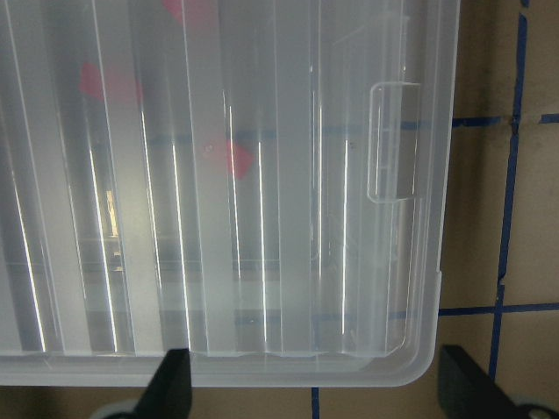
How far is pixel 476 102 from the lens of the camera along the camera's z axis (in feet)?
1.496

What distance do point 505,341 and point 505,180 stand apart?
22.0 cm

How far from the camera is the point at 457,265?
0.507 m

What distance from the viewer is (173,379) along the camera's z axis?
124 millimetres

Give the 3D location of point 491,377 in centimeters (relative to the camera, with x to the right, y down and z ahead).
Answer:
(28.9, 22.9, 54.8)

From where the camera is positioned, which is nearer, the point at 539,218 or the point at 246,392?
the point at 539,218

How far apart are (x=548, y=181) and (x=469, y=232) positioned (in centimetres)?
10.8

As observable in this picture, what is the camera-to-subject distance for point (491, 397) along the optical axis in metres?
0.110

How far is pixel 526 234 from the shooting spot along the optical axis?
0.495 metres

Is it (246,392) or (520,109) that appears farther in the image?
(246,392)

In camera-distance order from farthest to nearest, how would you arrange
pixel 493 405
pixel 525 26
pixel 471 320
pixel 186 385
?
pixel 471 320, pixel 525 26, pixel 186 385, pixel 493 405

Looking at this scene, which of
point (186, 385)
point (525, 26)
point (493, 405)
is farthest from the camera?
point (525, 26)

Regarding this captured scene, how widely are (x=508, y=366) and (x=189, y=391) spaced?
21.44 inches

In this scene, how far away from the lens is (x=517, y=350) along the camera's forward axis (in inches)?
21.13

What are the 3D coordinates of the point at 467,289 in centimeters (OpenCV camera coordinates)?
(24.0, 10.3, 51.5)

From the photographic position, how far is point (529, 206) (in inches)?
19.14

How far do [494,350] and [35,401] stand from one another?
62.6 cm

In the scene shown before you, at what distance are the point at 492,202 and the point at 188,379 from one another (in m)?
0.453

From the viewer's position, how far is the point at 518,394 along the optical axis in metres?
0.555

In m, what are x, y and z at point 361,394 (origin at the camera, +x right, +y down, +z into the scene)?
(0.113, 0.253, 0.555)

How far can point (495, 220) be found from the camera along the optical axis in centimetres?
49.1

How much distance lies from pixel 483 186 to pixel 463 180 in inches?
0.99
